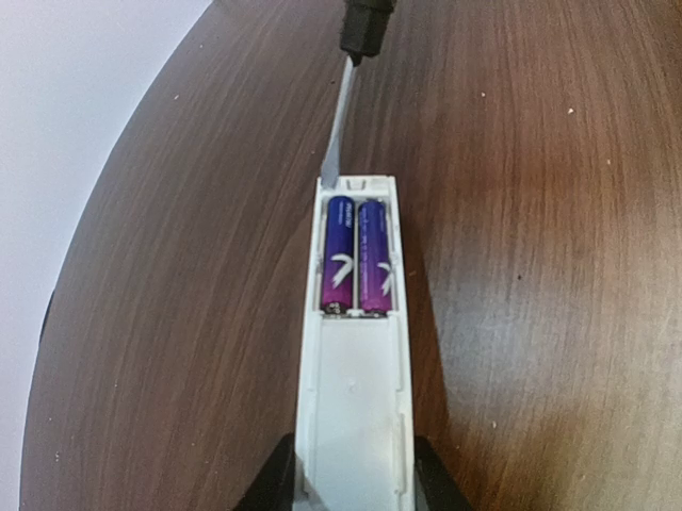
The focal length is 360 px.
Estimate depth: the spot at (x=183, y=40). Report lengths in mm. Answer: Approximately 482 millimetres.
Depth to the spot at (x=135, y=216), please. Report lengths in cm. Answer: Approximately 28.4 centimetres.
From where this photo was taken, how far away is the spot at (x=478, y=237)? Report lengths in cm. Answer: Approximately 12.7 centimetres.
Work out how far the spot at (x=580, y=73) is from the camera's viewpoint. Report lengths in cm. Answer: Approximately 12.6 centimetres.
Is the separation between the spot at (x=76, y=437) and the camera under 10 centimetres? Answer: No.
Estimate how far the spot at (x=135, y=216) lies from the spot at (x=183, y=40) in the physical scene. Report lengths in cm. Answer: Approximately 40.0 centimetres.
